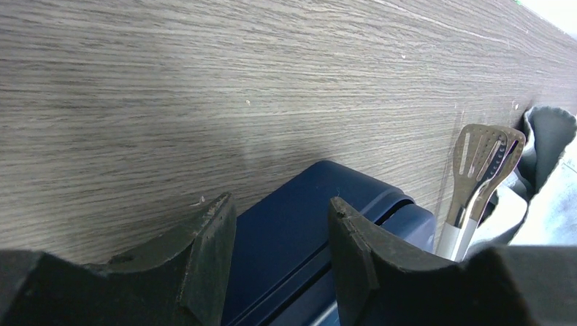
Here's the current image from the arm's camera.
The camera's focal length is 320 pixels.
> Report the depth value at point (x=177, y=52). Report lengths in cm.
13.1 cm
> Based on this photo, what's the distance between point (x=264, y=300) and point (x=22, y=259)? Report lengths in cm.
11.0 cm
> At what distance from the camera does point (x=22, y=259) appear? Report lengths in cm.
3.3 cm
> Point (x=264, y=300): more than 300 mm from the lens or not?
no
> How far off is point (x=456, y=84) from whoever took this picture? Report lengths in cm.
29.2 cm
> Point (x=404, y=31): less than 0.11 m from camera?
no
